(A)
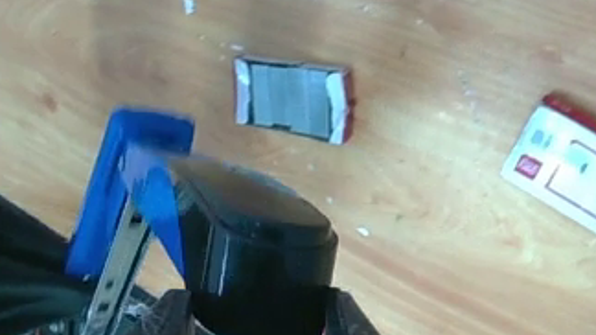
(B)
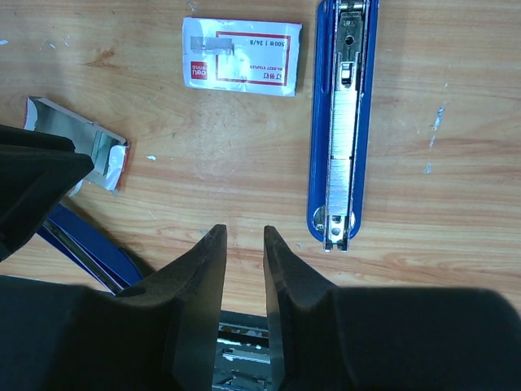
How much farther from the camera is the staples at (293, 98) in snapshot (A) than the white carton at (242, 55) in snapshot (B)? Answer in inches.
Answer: 8.0
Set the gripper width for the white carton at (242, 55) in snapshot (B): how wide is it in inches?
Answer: 1.5
